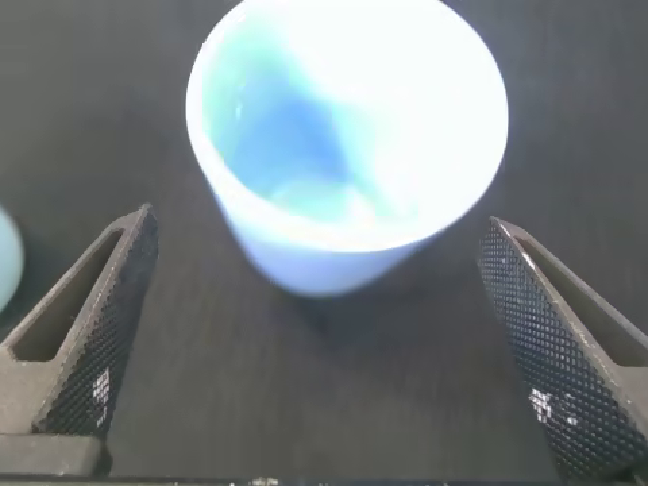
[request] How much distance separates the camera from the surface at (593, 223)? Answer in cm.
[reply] 22.4 cm
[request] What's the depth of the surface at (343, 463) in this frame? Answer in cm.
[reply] 17.5 cm
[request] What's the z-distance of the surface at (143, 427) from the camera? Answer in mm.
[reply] 170 mm
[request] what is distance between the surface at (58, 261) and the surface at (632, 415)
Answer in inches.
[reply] 8.1 in
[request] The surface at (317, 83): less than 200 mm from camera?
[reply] Yes
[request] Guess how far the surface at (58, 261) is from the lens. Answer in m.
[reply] 0.189 m
